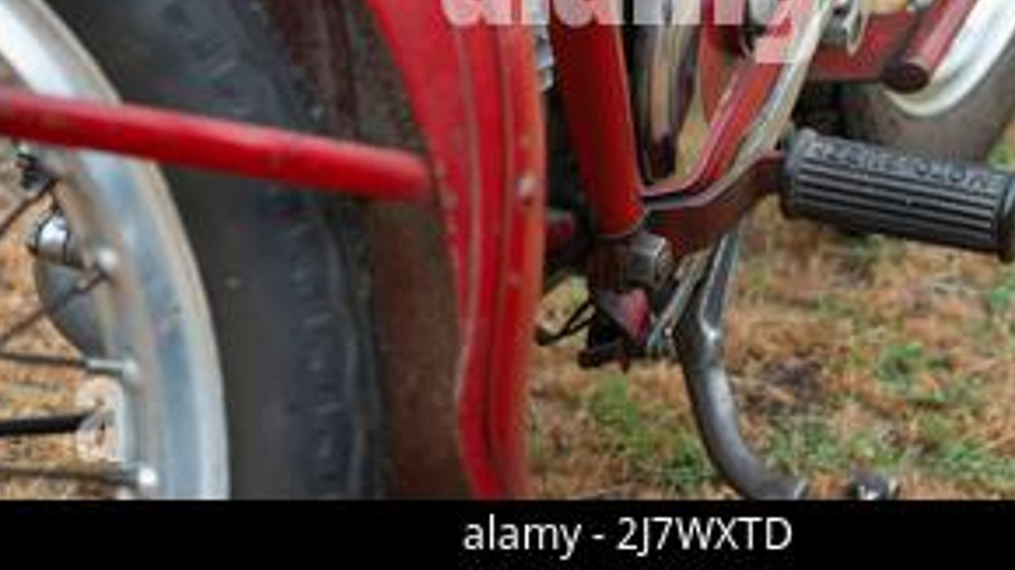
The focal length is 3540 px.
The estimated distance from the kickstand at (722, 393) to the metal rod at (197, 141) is 0.76 m.
